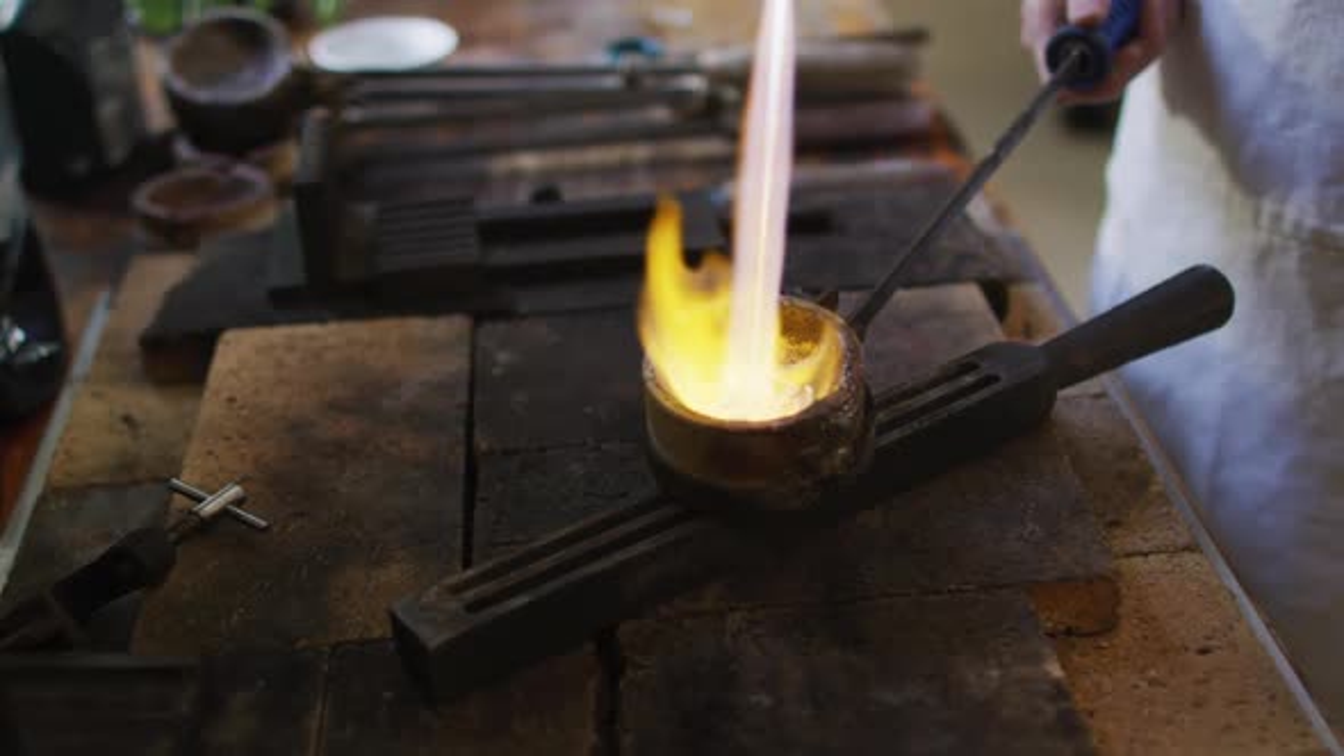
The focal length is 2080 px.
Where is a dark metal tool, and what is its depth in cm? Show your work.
Position in the image: (720, 540)
Edge pixels: (406, 663), (1233, 294)
Size in pixels = √((1233 − 406)² + (663 − 294)²) = 906 px
Physical size ≈ 35.0 cm
Depth = focal length × physical size / size in pixels = 2080 × 35.0 / 906 = 80.4 cm
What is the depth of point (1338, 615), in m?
0.958
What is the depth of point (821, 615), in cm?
80.1
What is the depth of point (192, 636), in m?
0.805
